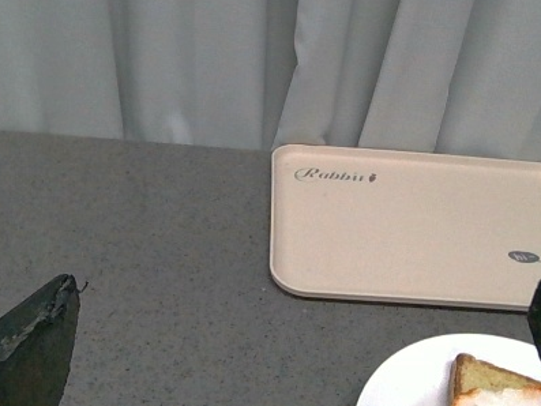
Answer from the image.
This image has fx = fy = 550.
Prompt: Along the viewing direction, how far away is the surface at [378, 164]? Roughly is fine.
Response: Approx. 69 centimetres.

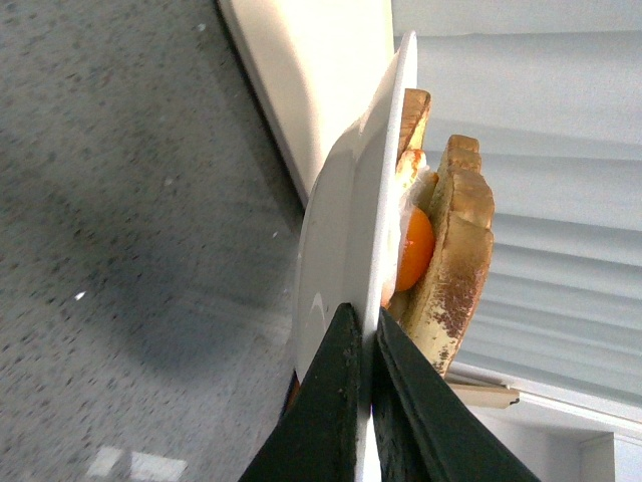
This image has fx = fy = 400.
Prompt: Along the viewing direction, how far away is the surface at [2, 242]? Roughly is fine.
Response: Approx. 12 centimetres.

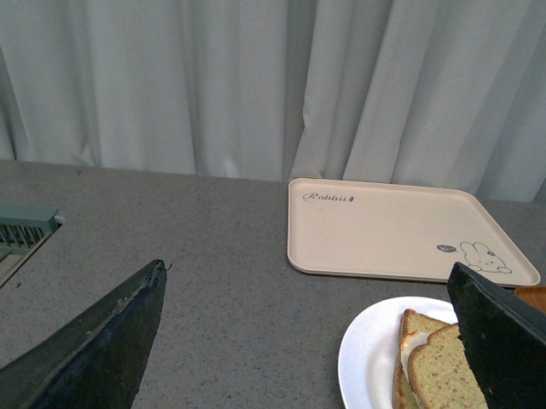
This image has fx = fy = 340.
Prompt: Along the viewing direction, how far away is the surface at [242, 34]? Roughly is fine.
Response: Approx. 55 centimetres.

